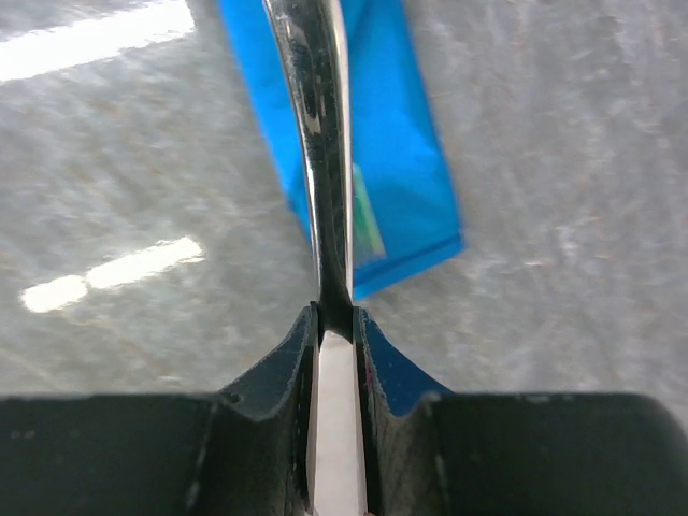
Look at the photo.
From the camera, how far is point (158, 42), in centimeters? 20.7 centimeters
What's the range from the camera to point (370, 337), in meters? 0.114 meters
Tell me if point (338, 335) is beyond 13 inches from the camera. no
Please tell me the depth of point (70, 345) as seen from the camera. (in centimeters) 24.1 centimeters
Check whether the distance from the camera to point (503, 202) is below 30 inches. yes
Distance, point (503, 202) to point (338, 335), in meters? 0.182 meters
